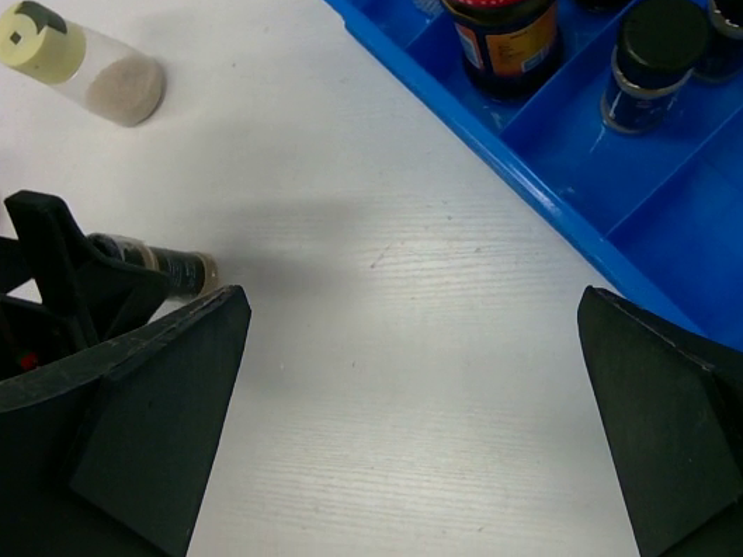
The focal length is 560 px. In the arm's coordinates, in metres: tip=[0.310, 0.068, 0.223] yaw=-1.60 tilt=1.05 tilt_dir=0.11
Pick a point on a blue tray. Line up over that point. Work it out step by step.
Blue tray: pixel (721, 219)
Where the gripper would land: (498, 307)
Offset right in the image ≈ 0.137 m
Offset up in the image ≈ 0.050 m
Image right, in the arm's axes = (cos(yaw), sin(yaw)) = (cos(-1.60), sin(-1.60)) = (-0.029, -1.000)
Image up, in the arm's axes = (-sin(yaw), cos(yaw)) = (1.000, -0.029)
Move = offset right × image right + offset up × image up = 0.137 × (-0.029, -1.000) + 0.050 × (1.000, -0.029) = (0.046, -0.138) m
Goal = tip + move = (0.310, 0.068) + (0.046, -0.138) = (0.356, -0.070) m
Distance to move = √(0.046² + (-0.138)²) = 0.145 m
Lined up before the move (within 0.02 m)? 0.145 ≥ 0.02, so no
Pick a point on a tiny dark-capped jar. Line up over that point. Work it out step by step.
Tiny dark-capped jar: pixel (665, 31)
Where the gripper would land: (498, 307)
Offset right in the image ≈ 0.093 m
Offset up in the image ≈ 0.123 m
Image right, in the arm's axes = (cos(yaw), sin(yaw)) = (cos(-1.60), sin(-1.60)) = (-0.029, -1.000)
Image up, in the arm's axes = (-sin(yaw), cos(yaw)) = (1.000, -0.029)
Move = offset right × image right + offset up × image up = 0.093 × (-0.029, -1.000) + 0.123 × (1.000, -0.029) = (0.120, -0.097) m
Goal = tip + move = (0.310, 0.068) + (0.120, -0.097) = (0.430, -0.029) m
Distance to move = √(0.120² + (-0.097)²) = 0.154 m
Lined up before the move (within 0.02 m)? 0.154 ≥ 0.02, so no
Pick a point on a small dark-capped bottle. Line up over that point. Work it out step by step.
Small dark-capped bottle: pixel (191, 272)
Where the gripper would land: (498, 307)
Offset right in the image ≈ -0.211 m
Offset up in the image ≈ 0.025 m
Image right, in the arm's axes = (cos(yaw), sin(yaw)) = (cos(-1.60), sin(-1.60)) = (-0.029, -1.000)
Image up, in the arm's axes = (-sin(yaw), cos(yaw)) = (1.000, -0.029)
Move = offset right × image right + offset up × image up = -0.211 × (-0.029, -1.000) + 0.025 × (1.000, -0.029) = (0.031, 0.210) m
Goal = tip + move = (0.310, 0.068) + (0.031, 0.210) = (0.341, 0.278) m
Distance to move = √(0.031² + 0.210²) = 0.212 m
Lined up before the move (within 0.02 m)? 0.212 ≥ 0.02, so no
